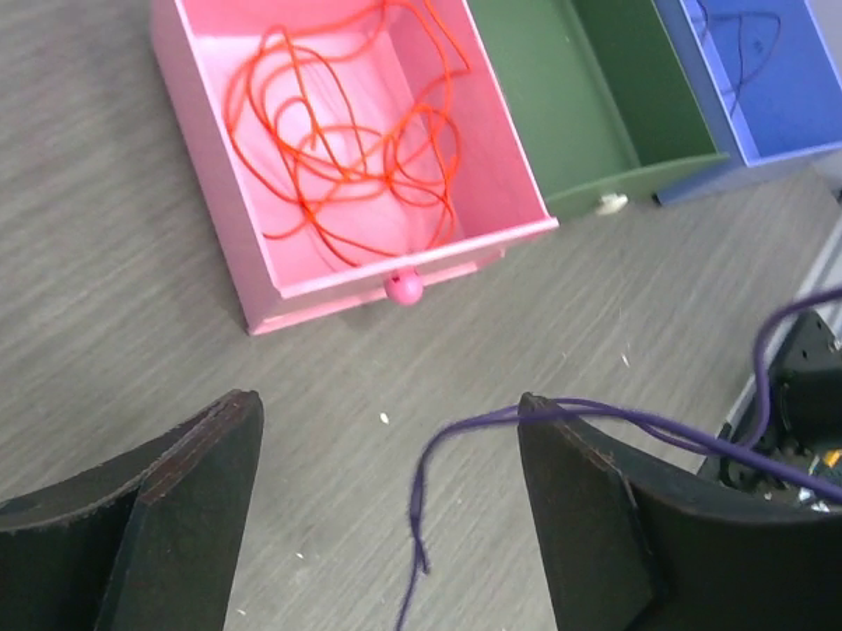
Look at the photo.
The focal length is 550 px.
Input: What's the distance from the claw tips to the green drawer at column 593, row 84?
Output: Approx. 0.382 meters.
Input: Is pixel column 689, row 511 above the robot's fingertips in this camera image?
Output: No.
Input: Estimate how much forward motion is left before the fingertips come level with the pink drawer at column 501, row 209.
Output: Approx. 0.166 meters.
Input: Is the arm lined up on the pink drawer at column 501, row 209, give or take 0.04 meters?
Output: No.
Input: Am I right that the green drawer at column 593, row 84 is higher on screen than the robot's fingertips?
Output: Yes.
